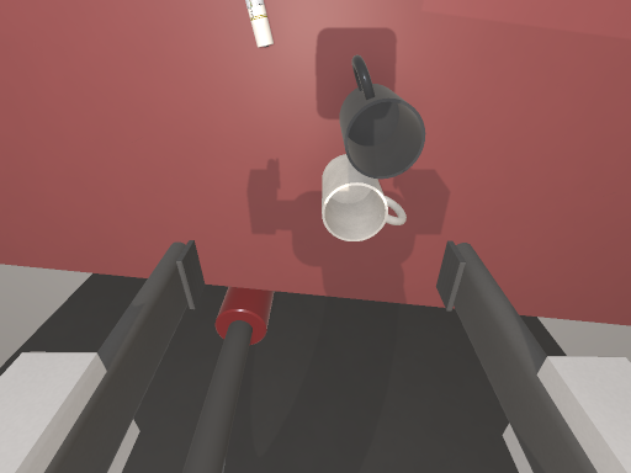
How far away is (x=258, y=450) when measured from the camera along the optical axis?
0.526 metres

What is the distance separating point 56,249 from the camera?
1.707 feet

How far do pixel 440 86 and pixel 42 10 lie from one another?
451 mm

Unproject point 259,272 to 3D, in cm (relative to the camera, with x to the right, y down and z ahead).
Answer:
(-9.1, 5.9, 53.7)

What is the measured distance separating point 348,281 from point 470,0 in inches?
15.44

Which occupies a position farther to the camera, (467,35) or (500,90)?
(500,90)

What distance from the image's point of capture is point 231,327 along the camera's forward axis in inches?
21.89

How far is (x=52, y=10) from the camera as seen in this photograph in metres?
0.358

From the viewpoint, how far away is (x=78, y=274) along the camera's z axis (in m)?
1.602

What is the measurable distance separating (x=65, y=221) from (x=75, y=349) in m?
0.302

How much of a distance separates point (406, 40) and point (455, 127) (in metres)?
0.120

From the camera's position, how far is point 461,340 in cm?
77.9

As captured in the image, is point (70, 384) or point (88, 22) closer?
point (70, 384)

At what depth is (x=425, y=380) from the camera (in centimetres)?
67.4

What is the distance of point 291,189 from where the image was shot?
18.12 inches

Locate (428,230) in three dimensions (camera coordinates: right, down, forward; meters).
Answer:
(0.168, -0.008, 0.491)

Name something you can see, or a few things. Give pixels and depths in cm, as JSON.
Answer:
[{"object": "battery", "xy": [259, 22], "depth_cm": 34.5}, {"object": "mug", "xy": [380, 128], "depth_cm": 41.2}]

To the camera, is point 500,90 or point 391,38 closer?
point 391,38
